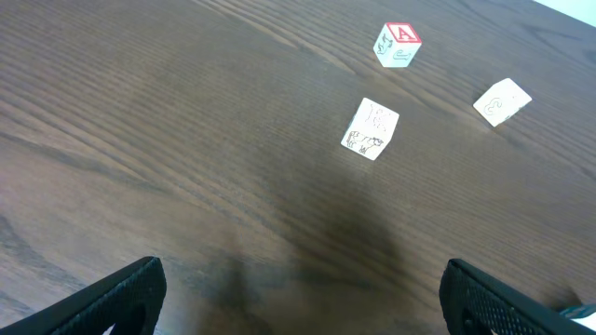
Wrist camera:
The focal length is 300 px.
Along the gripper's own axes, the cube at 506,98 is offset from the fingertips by 192 mm right, 8 mm up and 209 mm forward.
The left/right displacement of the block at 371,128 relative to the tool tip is 52 mm right.
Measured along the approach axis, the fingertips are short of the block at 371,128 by 138 mm.
